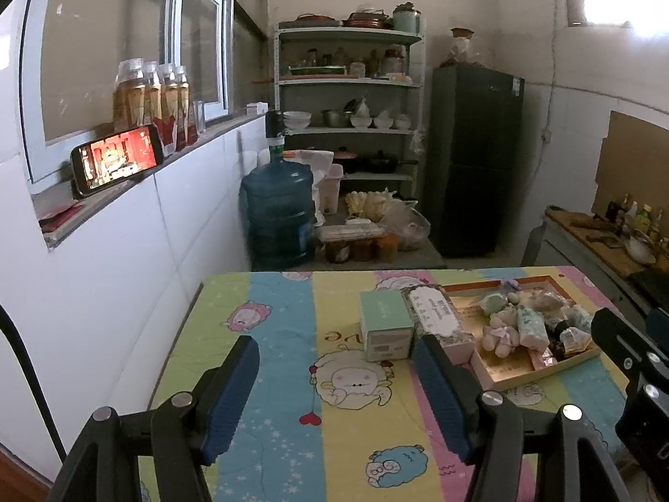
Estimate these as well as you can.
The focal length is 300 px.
Hit the lit phone at column 118, row 159 from its right side, as seen in the image: would it move toward the picture's middle? Return JSON.
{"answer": "no"}
For the pink plush toy at column 498, row 336 to come late in a sideways sweep across the picture, which side should the sweep start on, right or left? Return JSON.
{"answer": "left"}
Cropping away the half of the image without the dark fridge at column 478, row 163, which half would be kept, left or right? Return JSON.
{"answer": "right"}
If you slide a sheet of paper down over the printed photo from its top edge, which of the lit phone at column 118, row 159 or the pink plush toy at column 498, row 336 gets hidden first? Return JSON.
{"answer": "the lit phone"}
From the camera's viewpoint, would 'go right of the pink plush toy at column 498, row 336' be a good hint for finding the lit phone at column 118, row 159? Return JSON.
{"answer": "no"}
